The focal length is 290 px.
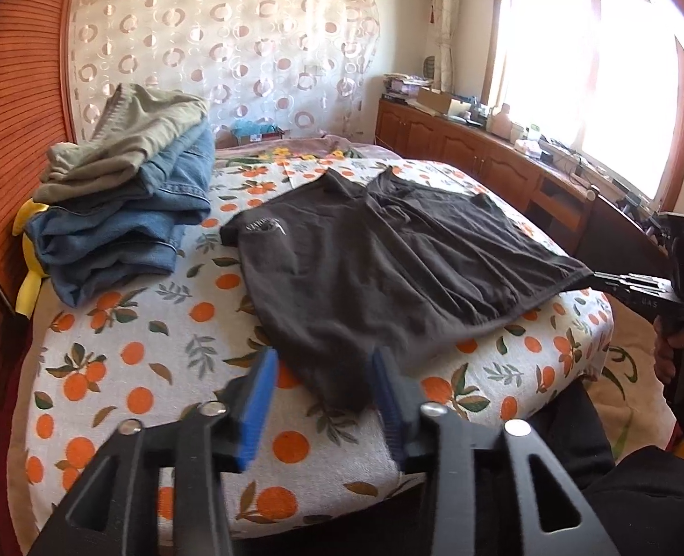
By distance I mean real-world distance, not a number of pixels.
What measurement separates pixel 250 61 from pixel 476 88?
157.7 centimetres

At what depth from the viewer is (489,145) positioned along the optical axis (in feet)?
4.333

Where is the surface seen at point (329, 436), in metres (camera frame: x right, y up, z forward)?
(-0.006, -0.089, 0.146)

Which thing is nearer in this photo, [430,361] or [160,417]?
[160,417]

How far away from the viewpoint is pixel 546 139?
1276mm

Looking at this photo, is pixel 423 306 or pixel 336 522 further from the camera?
pixel 423 306

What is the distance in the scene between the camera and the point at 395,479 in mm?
132

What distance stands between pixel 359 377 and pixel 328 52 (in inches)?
86.78

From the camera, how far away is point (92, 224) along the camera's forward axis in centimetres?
15.4

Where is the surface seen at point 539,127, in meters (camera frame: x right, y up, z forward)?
(1.221, 0.915, 1.285)

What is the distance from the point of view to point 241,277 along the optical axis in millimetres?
235

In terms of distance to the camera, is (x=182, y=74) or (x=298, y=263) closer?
(x=298, y=263)

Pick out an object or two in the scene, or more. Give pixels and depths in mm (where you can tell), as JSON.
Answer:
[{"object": "wooden wardrobe door", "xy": [3, 111]}, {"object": "olive garment", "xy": [134, 130]}, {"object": "orange-print bed cover", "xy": [144, 369], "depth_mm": 155}, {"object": "black garment", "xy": [377, 261], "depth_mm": 253}]

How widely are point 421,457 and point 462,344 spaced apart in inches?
6.41

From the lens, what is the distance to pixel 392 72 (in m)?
1.884

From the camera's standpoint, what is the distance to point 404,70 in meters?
1.904

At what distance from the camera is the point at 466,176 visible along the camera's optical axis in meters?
0.544

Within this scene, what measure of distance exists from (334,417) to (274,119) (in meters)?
2.112
